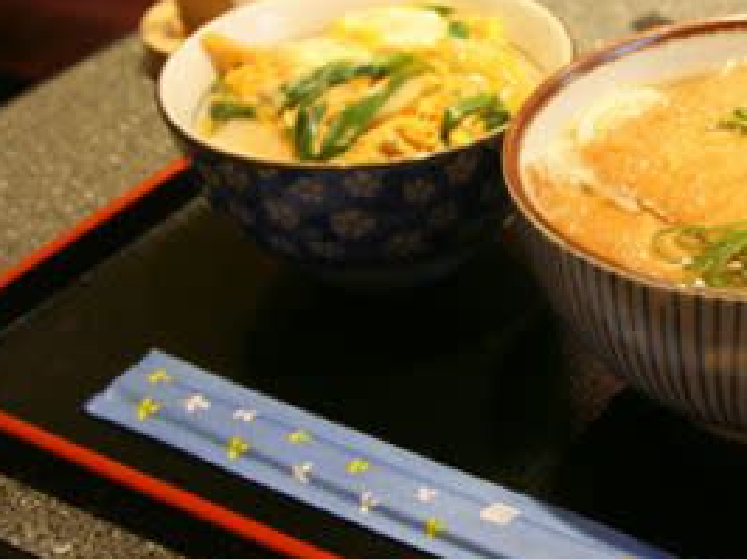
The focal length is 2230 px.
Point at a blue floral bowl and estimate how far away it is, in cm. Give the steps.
Position in the image: (372, 195)
Endpoints: (195, 167), (568, 60)
Size in pixels = sqrt((568 - 195)^2 + (167 - 60)^2) = 388 px
Actual size: about 13.1 cm
Depth = focal length * actual size / size in pixels = 2230 * 13.1 / 388 = 75.3 cm
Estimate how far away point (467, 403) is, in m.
0.734
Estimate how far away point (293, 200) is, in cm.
73.4
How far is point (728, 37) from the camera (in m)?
0.756
